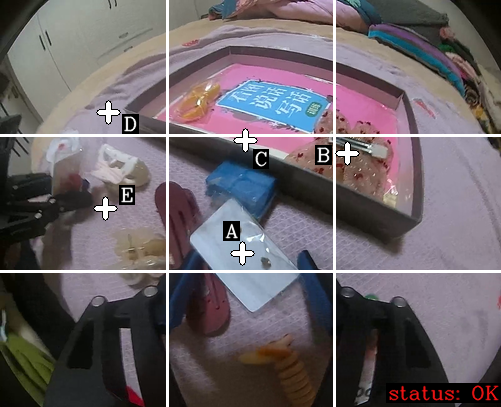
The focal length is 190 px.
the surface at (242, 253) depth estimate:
11 centimetres
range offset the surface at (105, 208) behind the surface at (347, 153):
3 centimetres
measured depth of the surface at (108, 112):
26 centimetres
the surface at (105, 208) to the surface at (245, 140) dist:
15 centimetres
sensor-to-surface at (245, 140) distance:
17 centimetres
